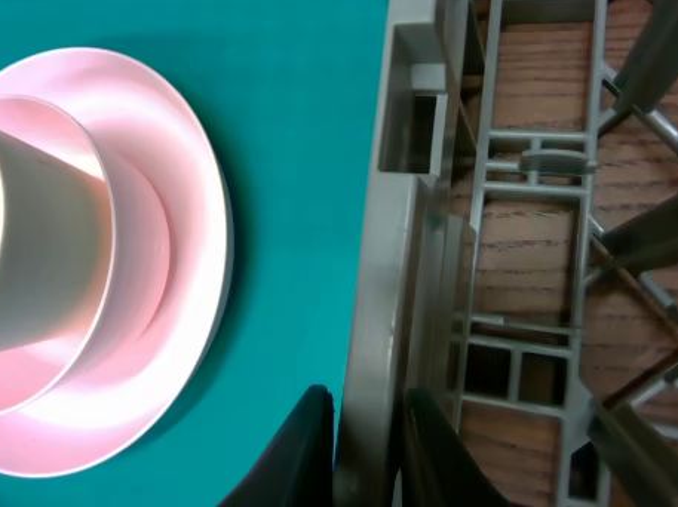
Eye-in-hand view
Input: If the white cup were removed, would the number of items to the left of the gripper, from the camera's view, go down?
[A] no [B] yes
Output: [B] yes
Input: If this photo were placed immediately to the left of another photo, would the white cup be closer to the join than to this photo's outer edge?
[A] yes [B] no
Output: [B] no
